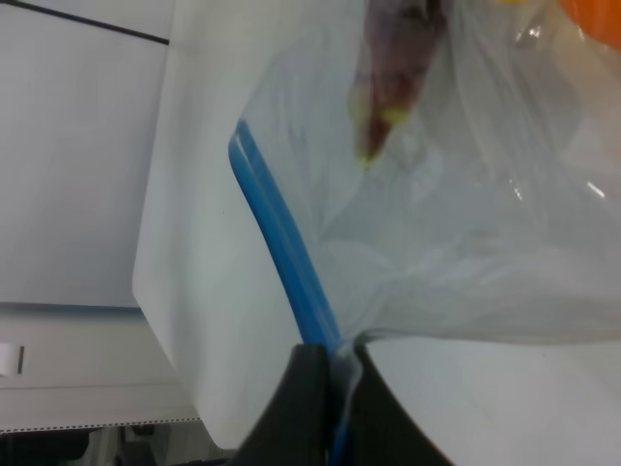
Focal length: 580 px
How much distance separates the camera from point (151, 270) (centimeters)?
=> 75.2 centimeters
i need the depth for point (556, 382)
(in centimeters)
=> 10.7 centimeters
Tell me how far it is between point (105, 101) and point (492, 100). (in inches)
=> 24.3 inches
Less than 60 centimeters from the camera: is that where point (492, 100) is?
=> yes
